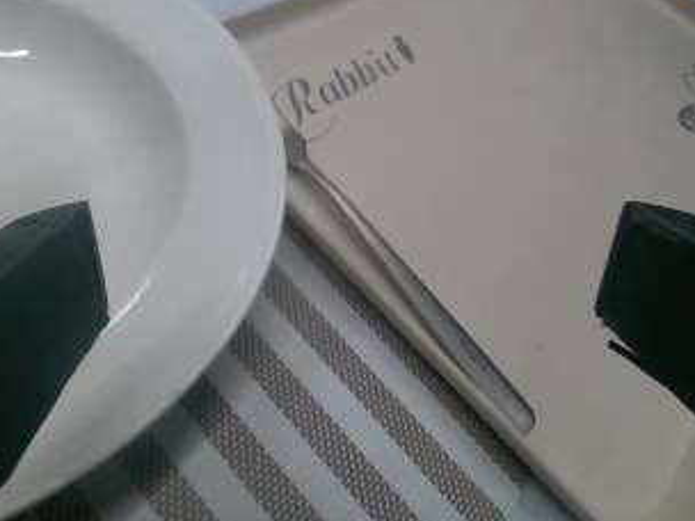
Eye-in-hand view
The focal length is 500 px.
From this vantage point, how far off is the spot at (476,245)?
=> 0.210m
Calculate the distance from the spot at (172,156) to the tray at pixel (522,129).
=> 0.177m
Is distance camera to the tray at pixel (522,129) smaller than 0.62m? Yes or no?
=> yes
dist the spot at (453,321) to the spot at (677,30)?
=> 0.330m
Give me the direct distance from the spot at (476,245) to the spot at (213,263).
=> 0.116m
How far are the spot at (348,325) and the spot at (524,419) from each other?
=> 0.070m
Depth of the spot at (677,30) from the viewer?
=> 0.370m
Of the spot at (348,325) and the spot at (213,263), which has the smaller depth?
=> the spot at (213,263)
